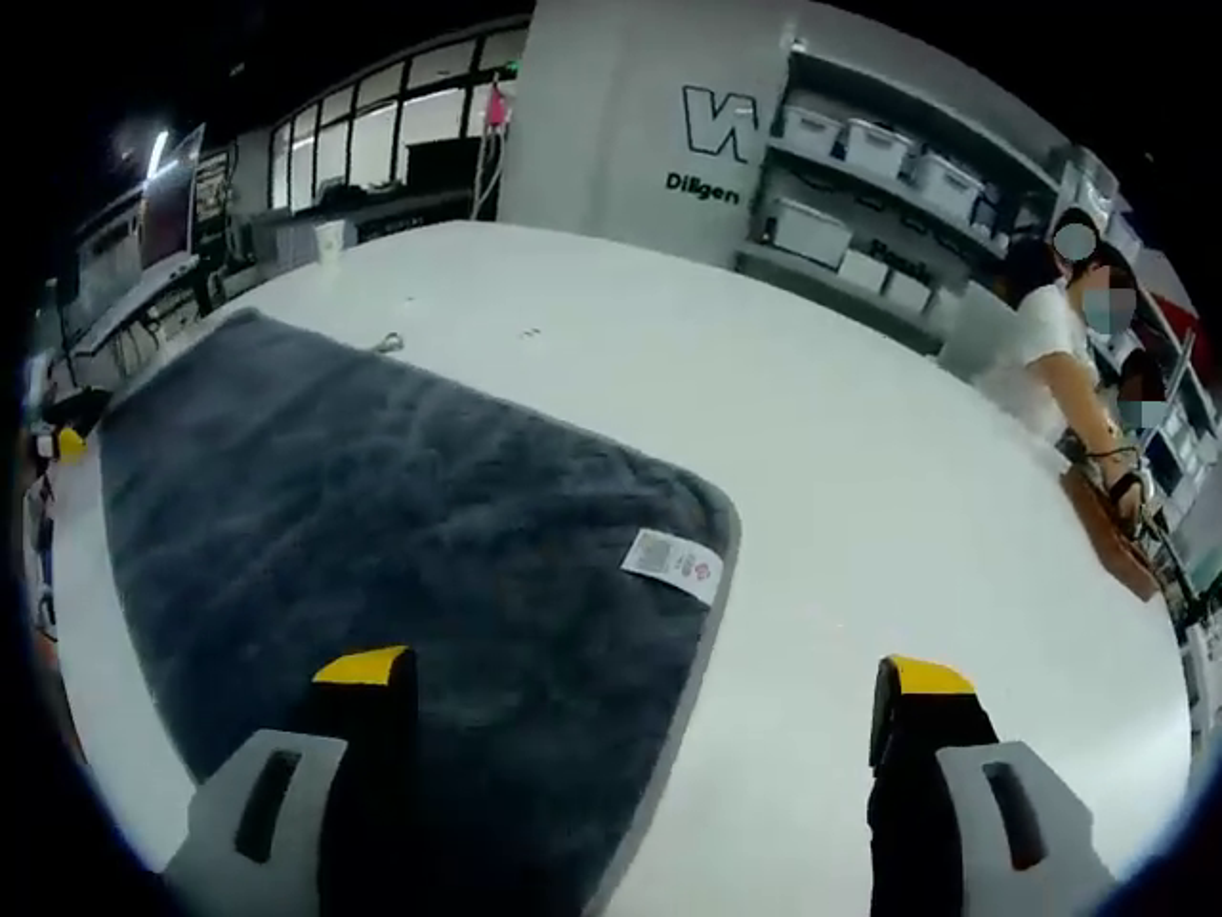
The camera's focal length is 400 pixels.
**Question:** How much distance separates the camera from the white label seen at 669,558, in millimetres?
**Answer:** Around 209 millimetres.

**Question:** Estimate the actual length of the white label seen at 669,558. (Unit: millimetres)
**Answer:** Somewhere around 49 millimetres.

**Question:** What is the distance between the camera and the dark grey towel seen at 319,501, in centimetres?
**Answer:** 18.9 centimetres, roughly.

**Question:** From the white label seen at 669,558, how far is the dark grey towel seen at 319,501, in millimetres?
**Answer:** Roughly 209 millimetres.

